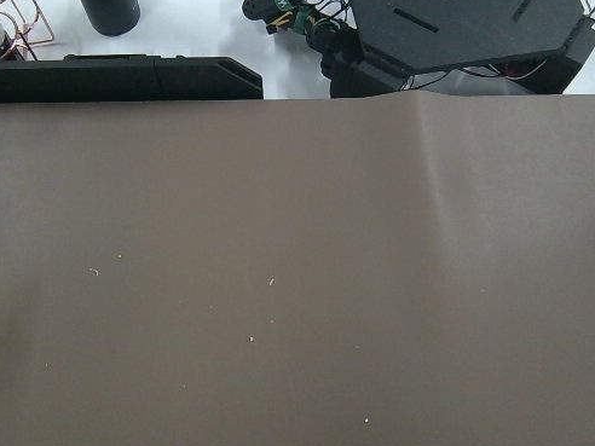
How far does the spot at (594, 42) lie from the point of view of this shot in centimetres? Digits only.
Answer: 61.7
How far back from the lens is the spot at (478, 318) in centimetres? Digits only.
Answer: 50.9
Is the spot at (294, 212) less than 40 centimetres from the camera?
Answer: No
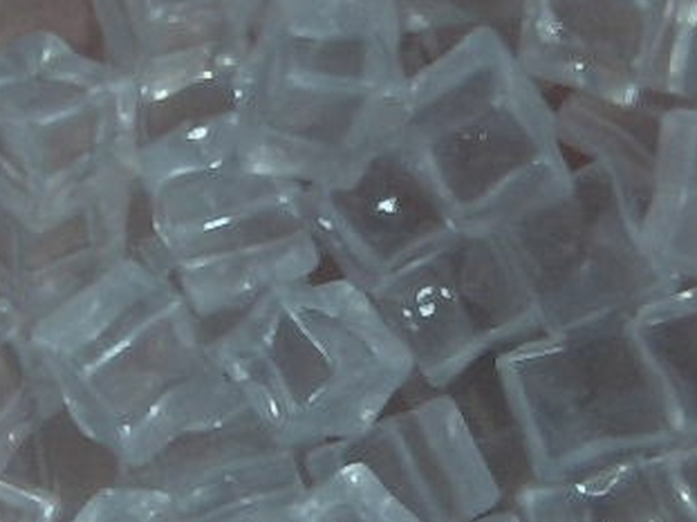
How far does the spot at (668, 390) lie from the point of view of this shot in centimetres? Digits only.
Answer: 16.3
How far back from the lens is the spot at (211, 70) in centimetres? Digits only.
Answer: 15.8
Is the spot at (337, 184) less than 9.5 centimetres from the camera?
Answer: No
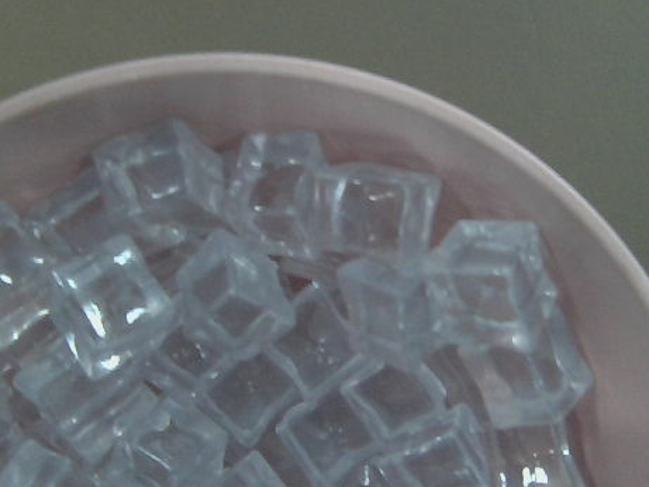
How far does the spot at (66, 128) lie from the point of view of this shot in centimetres? Digits only.
Answer: 14.0
How far back from the lens is the spot at (92, 193) in centimetres? Digits only.
Answer: 15.3
Is the spot at (417, 414) less than 20 centimetres from the camera?
Answer: Yes
